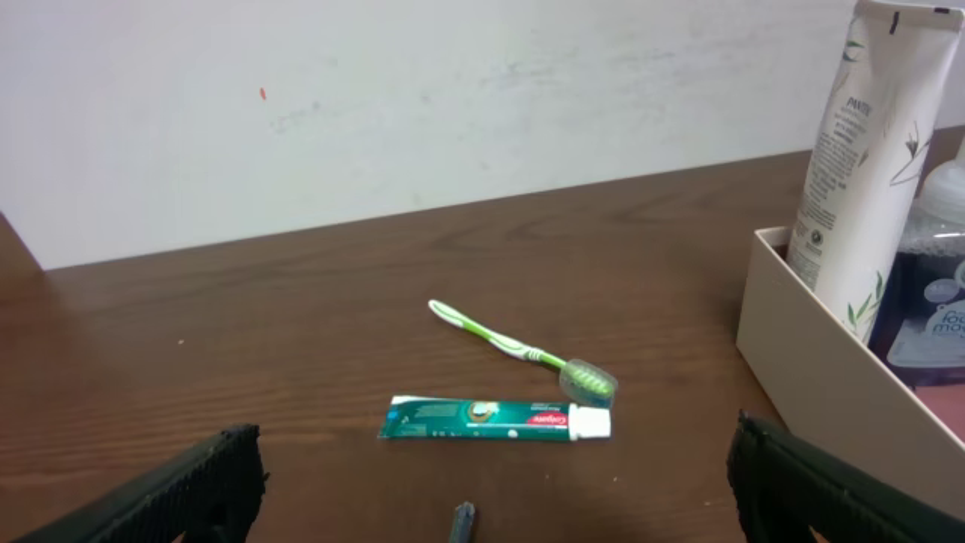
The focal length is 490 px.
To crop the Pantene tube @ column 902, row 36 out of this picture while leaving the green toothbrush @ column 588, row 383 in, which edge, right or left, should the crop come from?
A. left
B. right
B.
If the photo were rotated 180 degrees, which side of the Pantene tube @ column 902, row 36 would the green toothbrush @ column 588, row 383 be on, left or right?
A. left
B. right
B.
